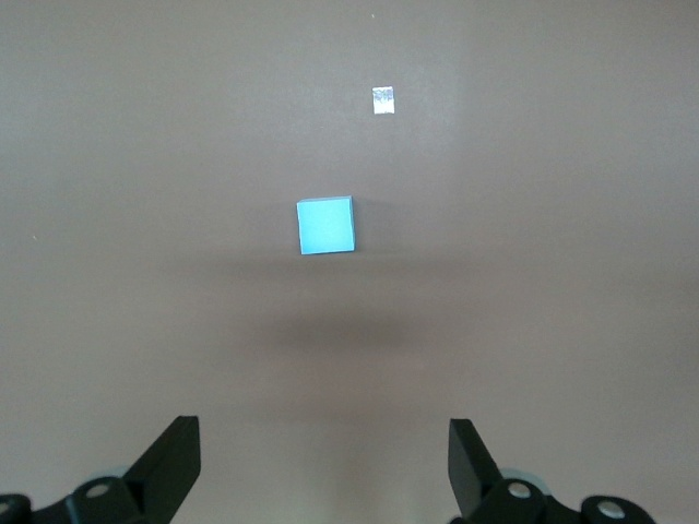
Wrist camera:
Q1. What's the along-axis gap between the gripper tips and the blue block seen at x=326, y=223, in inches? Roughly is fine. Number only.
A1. 13

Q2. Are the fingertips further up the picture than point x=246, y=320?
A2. no

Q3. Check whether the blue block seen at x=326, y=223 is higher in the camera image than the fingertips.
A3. yes

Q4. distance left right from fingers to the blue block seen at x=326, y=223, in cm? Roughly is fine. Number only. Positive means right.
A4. -2

